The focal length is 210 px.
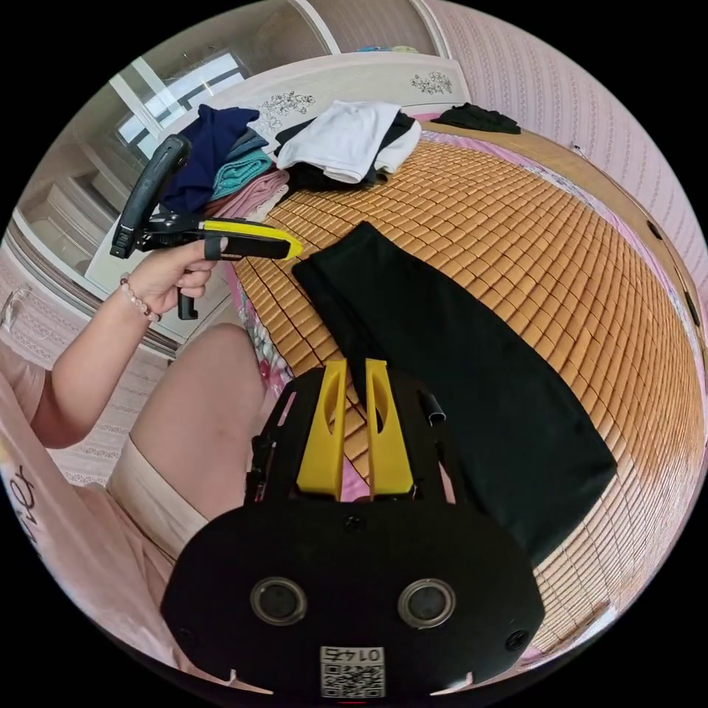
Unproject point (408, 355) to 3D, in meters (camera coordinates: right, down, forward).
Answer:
(0.055, -0.006, 0.206)

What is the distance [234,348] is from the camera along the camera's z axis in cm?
30.9

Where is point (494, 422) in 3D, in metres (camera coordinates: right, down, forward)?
(0.135, 0.060, 0.168)

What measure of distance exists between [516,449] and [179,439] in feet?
1.252

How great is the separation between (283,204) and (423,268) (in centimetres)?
46.9

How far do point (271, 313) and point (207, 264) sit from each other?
12.5cm

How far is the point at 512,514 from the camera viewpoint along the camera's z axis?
132 mm

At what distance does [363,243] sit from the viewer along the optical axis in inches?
10.73

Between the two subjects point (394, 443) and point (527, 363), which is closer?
point (394, 443)

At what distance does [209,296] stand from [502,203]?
1.457 metres

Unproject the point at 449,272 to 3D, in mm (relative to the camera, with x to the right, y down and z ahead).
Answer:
(123, -115, 241)

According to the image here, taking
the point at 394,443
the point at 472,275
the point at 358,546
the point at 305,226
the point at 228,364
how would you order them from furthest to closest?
the point at 305,226 > the point at 228,364 > the point at 472,275 > the point at 394,443 > the point at 358,546

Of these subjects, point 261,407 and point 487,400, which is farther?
point 261,407

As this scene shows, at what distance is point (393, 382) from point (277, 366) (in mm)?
213

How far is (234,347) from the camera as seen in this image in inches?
12.18

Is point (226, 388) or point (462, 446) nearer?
point (462, 446)

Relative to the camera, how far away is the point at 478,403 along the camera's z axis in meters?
0.178

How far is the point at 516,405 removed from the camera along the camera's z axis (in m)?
0.167

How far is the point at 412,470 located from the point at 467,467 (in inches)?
5.80

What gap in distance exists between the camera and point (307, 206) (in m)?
0.400

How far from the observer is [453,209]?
11.23 inches

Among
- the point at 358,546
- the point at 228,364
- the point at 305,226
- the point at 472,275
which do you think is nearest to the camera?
the point at 358,546

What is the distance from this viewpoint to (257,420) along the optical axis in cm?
29.5
